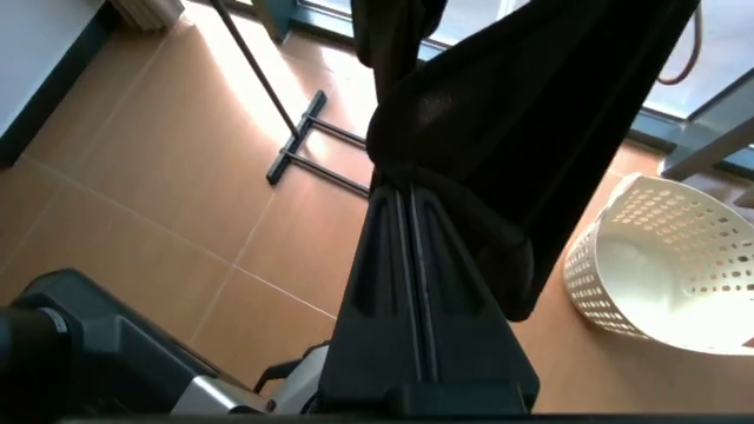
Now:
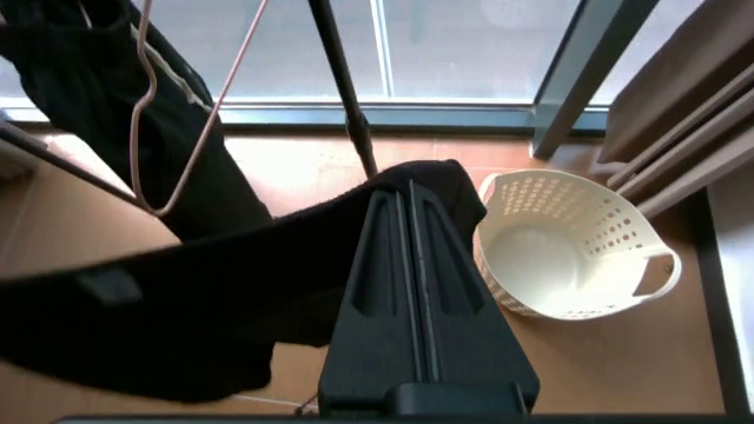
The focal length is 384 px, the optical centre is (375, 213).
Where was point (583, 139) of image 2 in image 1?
[727, 175]
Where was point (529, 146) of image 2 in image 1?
[660, 163]
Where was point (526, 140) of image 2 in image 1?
[659, 155]
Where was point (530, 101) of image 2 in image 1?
[683, 116]
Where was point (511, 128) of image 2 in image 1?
[649, 138]
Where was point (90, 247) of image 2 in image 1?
[197, 117]
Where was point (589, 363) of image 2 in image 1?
[645, 394]
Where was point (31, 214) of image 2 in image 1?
[154, 70]
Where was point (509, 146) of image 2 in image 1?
[636, 155]
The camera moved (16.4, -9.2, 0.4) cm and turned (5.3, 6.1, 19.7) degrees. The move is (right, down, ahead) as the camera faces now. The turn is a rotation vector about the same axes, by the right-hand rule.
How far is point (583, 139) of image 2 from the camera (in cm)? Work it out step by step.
Same point in image 1: (727, 175)
Lens distortion: small
With the camera's turn undone = (727, 175) rotated by (-5.3, -6.1, -19.7) degrees = (630, 113)
Shift in x = 630 - 583 = 47 px
Pixels from centre = 630 - 375 = 255 px
Depth = (focal length * move right - pixels from centre * move ahead) / shift = (384 * 16.4 - 255 * 0.4) / 47 = (6297.6 - 102) / 47 = 6195.6 / 47 = 131.8 cm
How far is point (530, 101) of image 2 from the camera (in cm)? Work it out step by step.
Same point in image 1: (683, 116)
Lens distortion: small
With the camera's turn undone = (683, 116) rotated by (-5.3, -6.1, -19.7) degrees = (575, 76)
Shift in x = 575 - 530 = 45 px
Pixels from centre = 575 - 375 = 200 px
Depth = (focal length * move right - pixels from centre * move ahead) / shift = (384 * 16.4 - 200 * 0.4) / 45 = (6297.6 - 80) / 45 = 6217.6 / 45 = 138.2 cm
